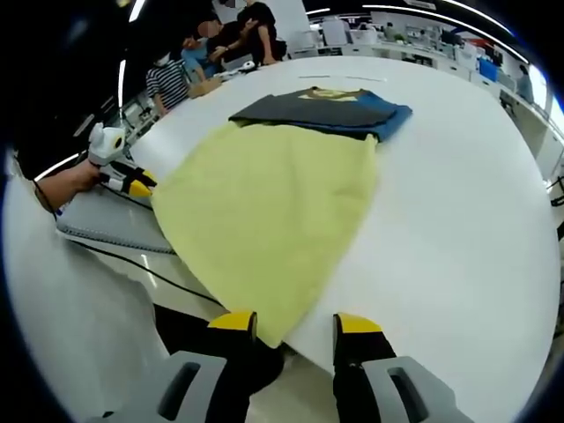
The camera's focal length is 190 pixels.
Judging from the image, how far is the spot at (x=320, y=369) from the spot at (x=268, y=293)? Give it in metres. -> About 0.071 m.
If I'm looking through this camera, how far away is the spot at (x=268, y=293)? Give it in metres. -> About 0.135 m.
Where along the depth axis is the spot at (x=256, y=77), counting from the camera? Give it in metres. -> About 0.708 m.
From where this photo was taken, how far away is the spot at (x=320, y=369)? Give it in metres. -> About 0.100 m.
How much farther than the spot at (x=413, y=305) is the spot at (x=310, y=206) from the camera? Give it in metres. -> About 0.069 m.
